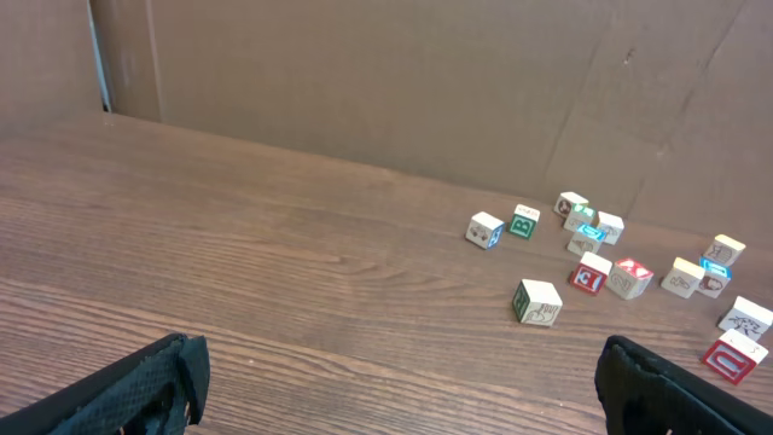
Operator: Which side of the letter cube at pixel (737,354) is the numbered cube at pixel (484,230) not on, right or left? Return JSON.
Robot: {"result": "right"}
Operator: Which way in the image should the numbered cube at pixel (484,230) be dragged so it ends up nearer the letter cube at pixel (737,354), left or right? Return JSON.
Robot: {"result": "right"}
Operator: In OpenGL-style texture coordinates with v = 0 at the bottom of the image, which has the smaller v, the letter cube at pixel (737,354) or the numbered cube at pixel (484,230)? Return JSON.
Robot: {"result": "the letter cube"}
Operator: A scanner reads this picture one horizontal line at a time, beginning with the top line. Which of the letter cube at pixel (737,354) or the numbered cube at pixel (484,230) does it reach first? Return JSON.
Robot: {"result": "the numbered cube"}
